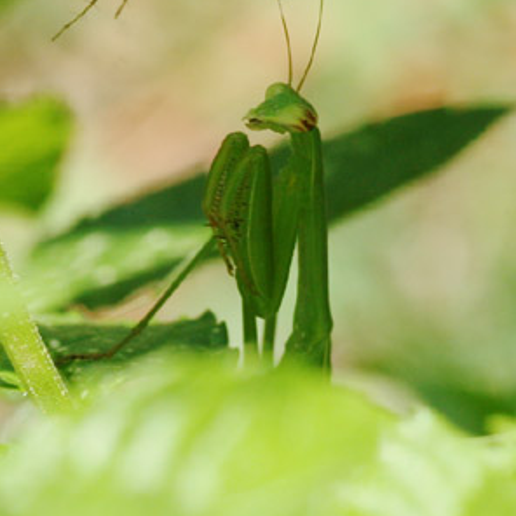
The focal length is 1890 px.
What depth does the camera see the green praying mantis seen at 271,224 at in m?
0.167 m

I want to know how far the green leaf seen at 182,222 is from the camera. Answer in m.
0.184 m

